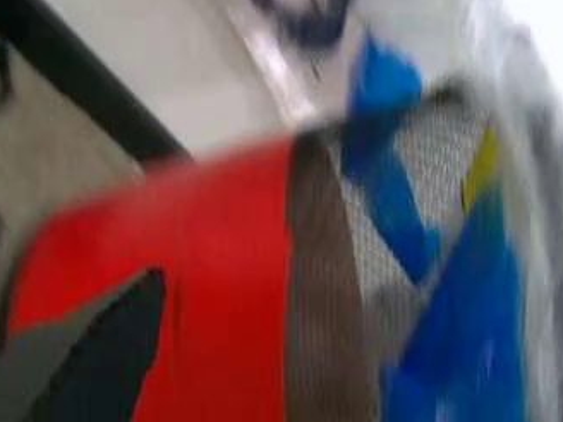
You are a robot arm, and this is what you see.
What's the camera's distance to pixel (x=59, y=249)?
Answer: Approximately 299mm
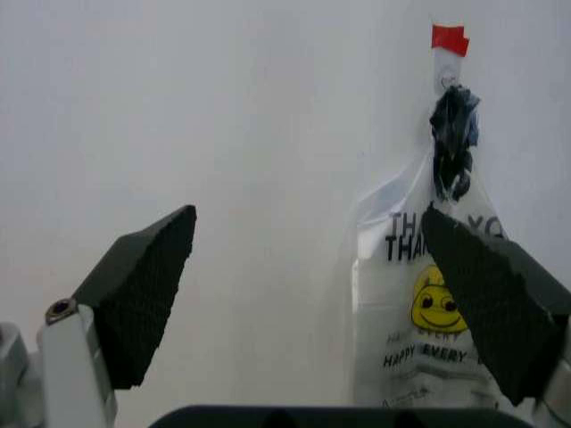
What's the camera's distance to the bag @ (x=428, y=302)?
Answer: Approximately 479mm
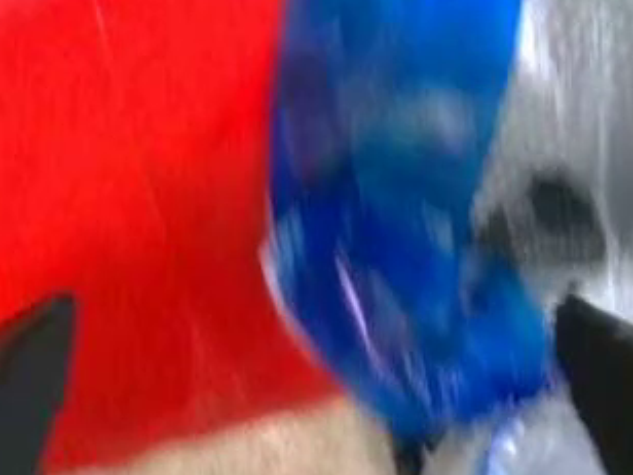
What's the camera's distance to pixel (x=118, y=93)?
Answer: Approximately 162mm
